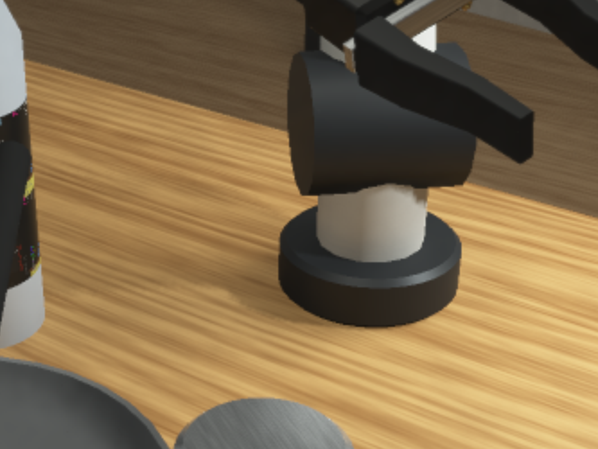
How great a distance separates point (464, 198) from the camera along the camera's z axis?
96.3 cm

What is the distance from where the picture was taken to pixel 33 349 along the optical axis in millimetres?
770

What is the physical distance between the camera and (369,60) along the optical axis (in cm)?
51.5

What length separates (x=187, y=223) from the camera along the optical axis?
0.92 m
